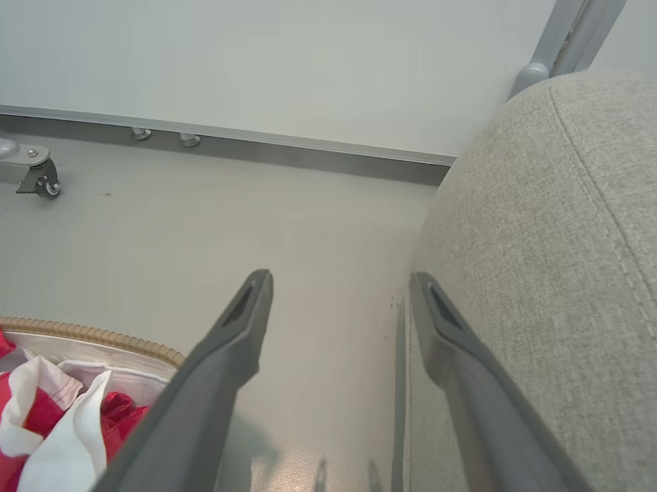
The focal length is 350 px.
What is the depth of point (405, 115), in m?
0.529
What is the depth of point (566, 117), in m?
0.192
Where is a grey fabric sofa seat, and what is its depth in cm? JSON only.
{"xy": [598, 247], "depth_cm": 13.9}
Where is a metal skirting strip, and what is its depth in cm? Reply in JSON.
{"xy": [351, 148], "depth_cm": 59.0}
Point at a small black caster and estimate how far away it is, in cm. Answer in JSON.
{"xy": [41, 184], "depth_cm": 55.2}
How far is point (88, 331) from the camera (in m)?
0.283
